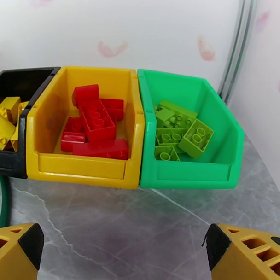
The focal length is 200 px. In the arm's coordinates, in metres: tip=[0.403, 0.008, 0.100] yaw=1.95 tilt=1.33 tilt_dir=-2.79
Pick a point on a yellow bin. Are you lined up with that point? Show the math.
Yellow bin: pixel (81, 168)
Going straight down, the gripper lands at: (117, 269)
Offset right in the picture ≈ -0.039 m
Offset up in the picture ≈ 0.091 m
Picture right, in the arm's axes = (cos(yaw), sin(yaw)) = (cos(1.95), sin(1.95)) = (-0.370, 0.929)
Picture up, in the arm's axes = (-sin(yaw), cos(yaw)) = (-0.929, -0.370)
Move = offset right × picture right + offset up × picture up = -0.039 × (-0.370, 0.929) + 0.091 × (-0.929, -0.370) = (-0.070, -0.070) m
Goal = tip + move = (0.403, 0.008) + (-0.070, -0.070) = (0.333, -0.062) m
Distance to move = √((-0.070)² + (-0.070)²) = 0.099 m
Lined up (within 0.02 m)? 0.099 ≥ 0.02, so no
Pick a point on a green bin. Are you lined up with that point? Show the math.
Green bin: pixel (192, 172)
Going straight down, the gripper lands at: (117, 269)
Offset right in the picture ≈ 0.076 m
Offset up in the picture ≈ 0.089 m
Picture right, in the arm's axes = (cos(yaw), sin(yaw)) = (cos(1.95), sin(1.95)) = (-0.370, 0.929)
Picture up, in the arm's axes = (-sin(yaw), cos(yaw)) = (-0.929, -0.370)
Move = offset right × picture right + offset up × picture up = 0.076 × (-0.370, 0.929) + 0.089 × (-0.929, -0.370) = (-0.111, 0.038) m
Goal = tip + move = (0.403, 0.008) + (-0.111, 0.038) = (0.292, 0.046) m
Distance to move = √((-0.111)² + 0.038²) = 0.117 m
Lined up (within 0.02 m)? 0.117 ≥ 0.02, so no
